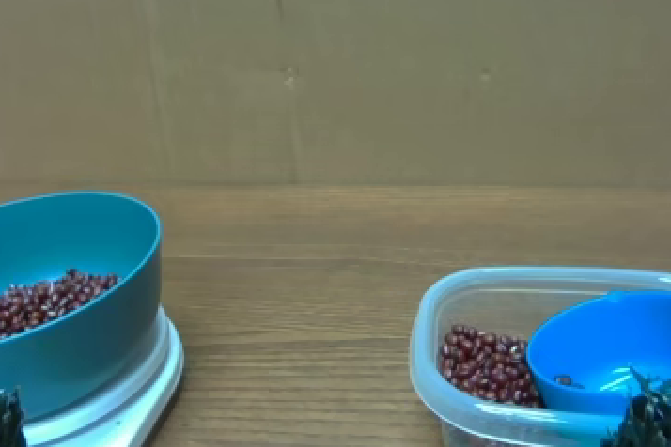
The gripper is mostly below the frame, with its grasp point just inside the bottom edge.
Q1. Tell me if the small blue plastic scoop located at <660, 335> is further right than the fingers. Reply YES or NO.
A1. YES

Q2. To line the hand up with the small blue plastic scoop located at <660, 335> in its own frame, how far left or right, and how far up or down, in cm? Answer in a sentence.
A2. To center the small blue plastic scoop located at <660, 335> on the tool axis, the gripper moves 16.6 cm to the right and 11.4 cm down.

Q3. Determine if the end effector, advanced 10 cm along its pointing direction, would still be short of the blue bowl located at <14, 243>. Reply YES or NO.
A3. YES

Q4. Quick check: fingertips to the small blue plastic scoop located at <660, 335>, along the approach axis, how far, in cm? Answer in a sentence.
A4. Measured along the approach axis, the fingertips are short of the small blue plastic scoop located at <660, 335> by 17.5 cm.

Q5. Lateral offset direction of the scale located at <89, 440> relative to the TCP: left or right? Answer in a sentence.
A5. With the gripper as reference, the scale located at <89, 440> sits to the left.

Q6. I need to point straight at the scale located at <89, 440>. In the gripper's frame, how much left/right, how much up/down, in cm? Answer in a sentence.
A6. The sideways and vertical offset from the gripper's axis to the scale located at <89, 440> is 12.3 cm to the left and 17.2 cm down.

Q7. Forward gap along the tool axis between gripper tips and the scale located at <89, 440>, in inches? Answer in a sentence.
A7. The forward offset of the scale located at <89, 440> from the gripper's fingertips along the gripper's axis is 6.4 in.

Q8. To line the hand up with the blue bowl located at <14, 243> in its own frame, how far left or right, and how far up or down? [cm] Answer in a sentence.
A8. To line the gripper up with the blue bowl located at <14, 243> in its own frame, it should move 20.8 cm to the left and 12.2 cm down.

